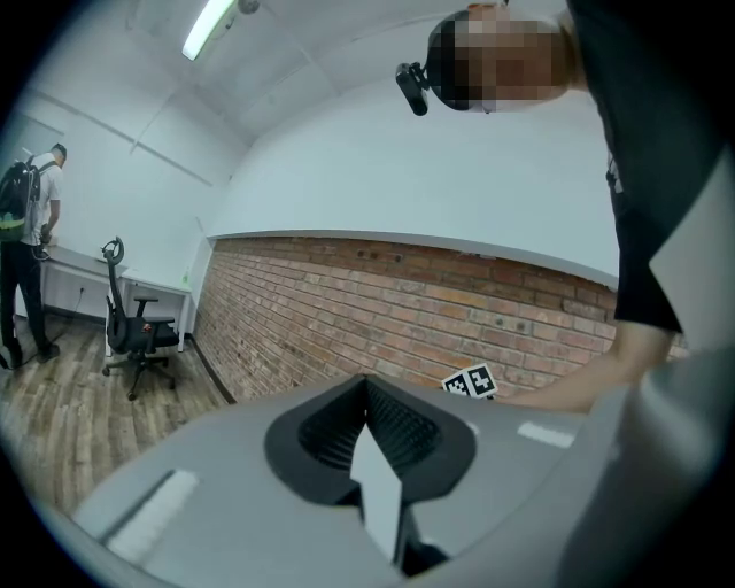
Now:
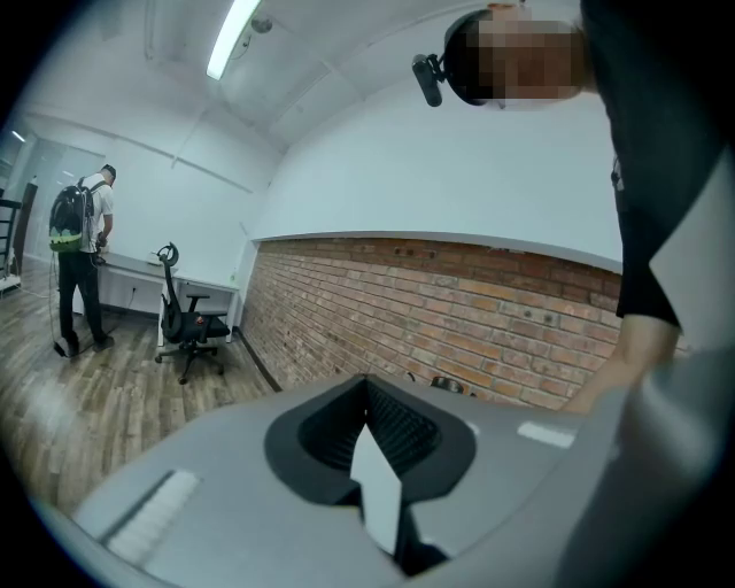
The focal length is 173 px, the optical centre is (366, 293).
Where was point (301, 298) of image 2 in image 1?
[255, 303]
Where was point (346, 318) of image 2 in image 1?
[303, 327]
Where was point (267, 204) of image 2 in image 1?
[226, 199]
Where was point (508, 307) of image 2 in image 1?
[478, 315]
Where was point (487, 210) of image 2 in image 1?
[459, 212]
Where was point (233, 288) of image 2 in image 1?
[185, 291]
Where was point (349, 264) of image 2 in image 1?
[308, 267]
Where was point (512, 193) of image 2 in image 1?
[486, 196]
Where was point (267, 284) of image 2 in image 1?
[220, 286]
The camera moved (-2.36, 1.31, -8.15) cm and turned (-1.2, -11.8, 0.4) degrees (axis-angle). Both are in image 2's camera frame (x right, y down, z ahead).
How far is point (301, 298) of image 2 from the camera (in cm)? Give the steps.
Match in image 1: (255, 303)
Lens distortion: too large to triangulate
Depth ≈ 132.9 cm
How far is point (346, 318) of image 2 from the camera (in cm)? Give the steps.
Match in image 1: (303, 327)
Lens distortion: small
Without the rotation = (303, 327) rotated by (1.2, 11.8, -0.4) degrees = (341, 322)
Parallax in x = 341 - 346 = -5 px, too small to triangulate
Depth ≈ 101.3 cm
